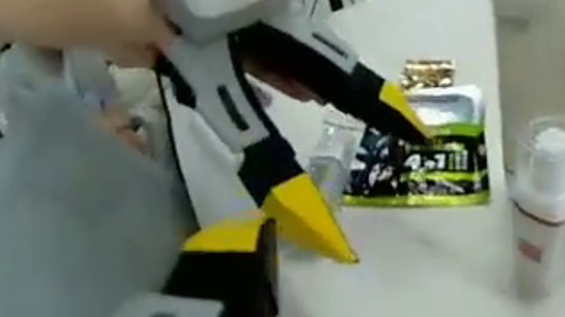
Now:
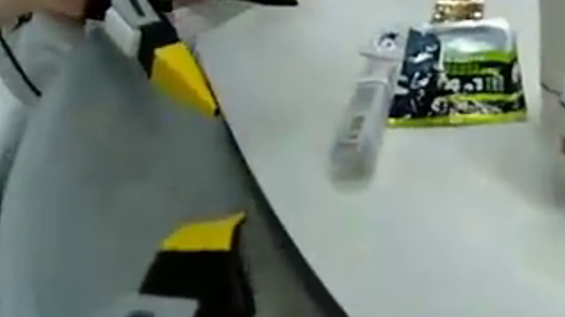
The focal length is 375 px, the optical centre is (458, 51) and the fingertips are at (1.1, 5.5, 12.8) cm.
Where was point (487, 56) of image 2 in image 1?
[452, 129]
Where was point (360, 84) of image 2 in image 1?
[313, 159]
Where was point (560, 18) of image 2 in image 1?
[520, 103]
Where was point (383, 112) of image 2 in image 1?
[337, 190]
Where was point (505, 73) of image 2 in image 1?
[470, 149]
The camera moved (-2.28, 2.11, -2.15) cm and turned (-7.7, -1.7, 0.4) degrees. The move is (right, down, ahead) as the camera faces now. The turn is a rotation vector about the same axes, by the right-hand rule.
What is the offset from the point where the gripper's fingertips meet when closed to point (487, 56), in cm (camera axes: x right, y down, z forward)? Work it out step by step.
In image 1: (452, 129)
Lens distortion: small
With the camera's turn undone = (452, 129) rotated by (7.7, 1.7, -0.4) degrees = (464, 78)
Shift in x = 464 - 487 = -23 px
Pixels from centre = 464 - 458 = 6 px
Depth = (focal length · move right - pixels from centre · move ahead) / shift = (375 · (-2.28) - 6 · (-2.15)) / (-23) = (-855 - (-12.9)) / (-23) = -842.1 / (-23) = 36.6 cm
Right of the camera = (x - centre x) · depth / focal length = (487 - 458) · 36.6 / 375 = 2.8 cm
Down from the camera = (y - centre y) · depth / focal length = (56 - 51) · 36.6 / 375 = 0.5 cm
Offset = (right, down, depth) - fingertips = (2.8, 0.5, 36.6) - (1.1, 5.5, 12.8) = (1.7, -5.0, 23.8) cm
Between the fingers? no
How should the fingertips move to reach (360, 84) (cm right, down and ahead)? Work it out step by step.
In image 1: (313, 159)
Lens distortion: too large to triangulate
Depth by eye ≈ 31.4 cm
Right of the camera ≈ -8.4 cm
Down from the camera ≈ 2.9 cm
Offset = (right, down, depth) - fingertips = (-8.4, 2.9, 31.4) - (1.1, 5.5, 12.8) = (-9.5, -2.6, 18.6) cm
Between the fingers? no
